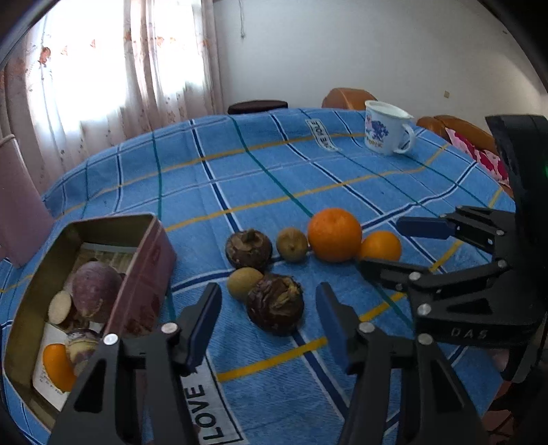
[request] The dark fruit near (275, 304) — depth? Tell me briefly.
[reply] The dark fruit near (275, 304) sits about 12 cm away.
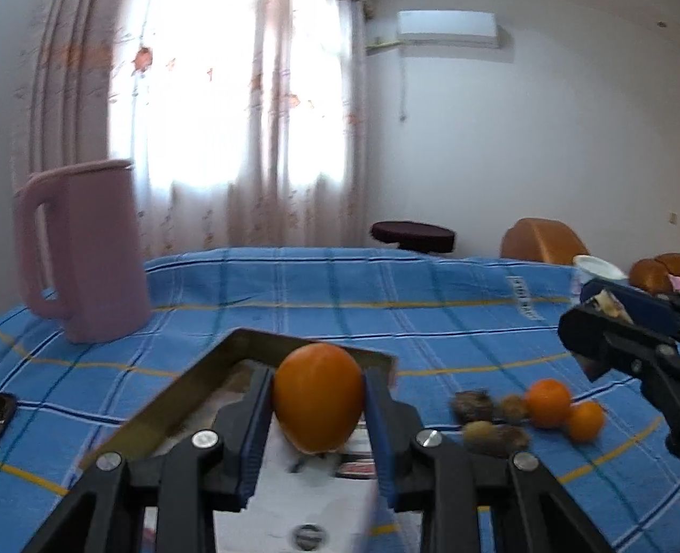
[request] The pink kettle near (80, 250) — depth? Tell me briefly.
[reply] The pink kettle near (80, 250) sits about 28 cm away.
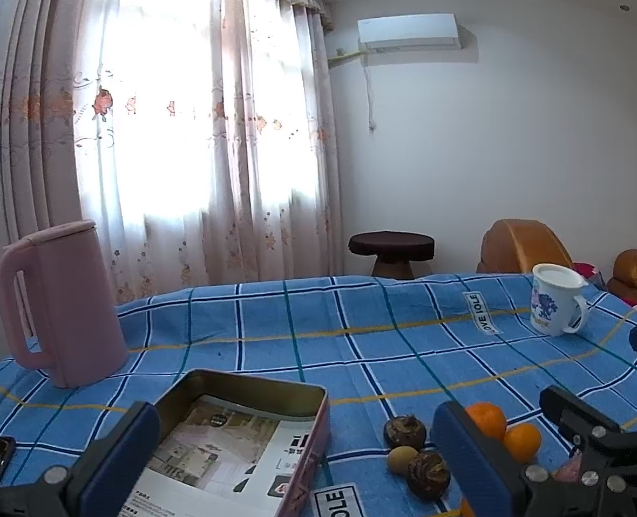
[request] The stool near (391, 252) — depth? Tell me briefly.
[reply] The stool near (391, 252) sits about 216 cm away.
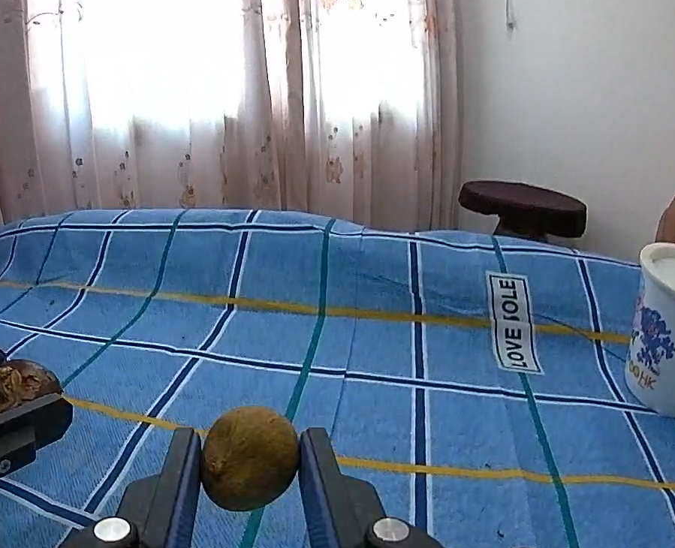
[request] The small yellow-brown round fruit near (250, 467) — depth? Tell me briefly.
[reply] The small yellow-brown round fruit near (250, 467) sits about 10 cm away.
